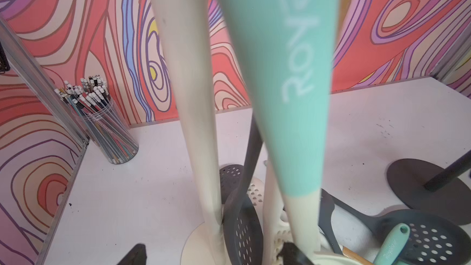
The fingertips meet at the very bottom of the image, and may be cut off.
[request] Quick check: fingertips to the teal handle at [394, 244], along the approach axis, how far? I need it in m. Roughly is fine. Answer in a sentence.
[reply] The remaining forward travel before the fingers are even with the teal handle at [394, 244] is 0.13 m.
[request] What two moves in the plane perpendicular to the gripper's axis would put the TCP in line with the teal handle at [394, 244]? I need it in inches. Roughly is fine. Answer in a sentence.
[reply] The in-plane displacement from the gripper axis to the teal handle at [394, 244] amounts to 11 in to the right and 6 in down.
